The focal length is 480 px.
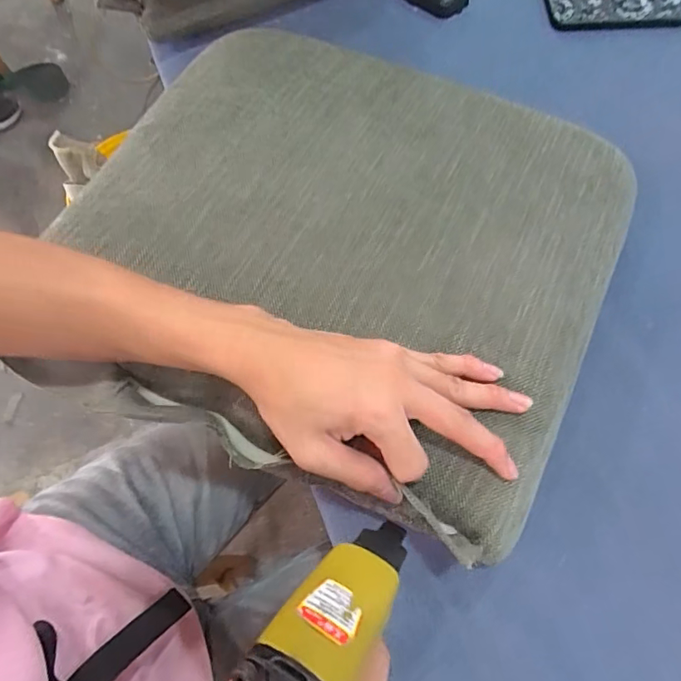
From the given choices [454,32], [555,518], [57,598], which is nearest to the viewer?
[555,518]

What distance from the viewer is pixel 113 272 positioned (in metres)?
0.323

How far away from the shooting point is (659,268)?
42.3 centimetres

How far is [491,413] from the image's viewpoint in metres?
0.321

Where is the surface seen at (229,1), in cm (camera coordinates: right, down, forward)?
(-12.4, -38.3, 54.8)

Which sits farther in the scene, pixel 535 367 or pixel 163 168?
pixel 163 168

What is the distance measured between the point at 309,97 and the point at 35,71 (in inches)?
65.98

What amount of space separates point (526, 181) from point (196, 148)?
0.282 metres

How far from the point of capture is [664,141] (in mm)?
484

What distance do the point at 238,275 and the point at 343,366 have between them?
0.428 ft

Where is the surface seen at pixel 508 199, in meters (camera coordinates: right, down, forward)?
(0.138, -0.116, 0.388)

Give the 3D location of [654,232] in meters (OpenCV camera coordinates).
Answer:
(0.293, -0.101, 0.435)

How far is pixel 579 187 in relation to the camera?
0.386 m

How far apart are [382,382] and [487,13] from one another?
540mm

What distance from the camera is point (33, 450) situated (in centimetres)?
117.2

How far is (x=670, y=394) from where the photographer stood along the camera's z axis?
38.5 cm

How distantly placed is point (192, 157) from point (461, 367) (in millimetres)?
288

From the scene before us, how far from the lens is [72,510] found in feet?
1.495

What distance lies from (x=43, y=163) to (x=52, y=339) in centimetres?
153.6

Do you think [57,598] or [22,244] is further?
[57,598]

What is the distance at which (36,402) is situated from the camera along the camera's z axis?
1.213 meters

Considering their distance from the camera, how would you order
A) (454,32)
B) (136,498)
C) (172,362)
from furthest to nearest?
(454,32), (136,498), (172,362)

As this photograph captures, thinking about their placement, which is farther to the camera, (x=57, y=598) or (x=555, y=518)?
(x=57, y=598)
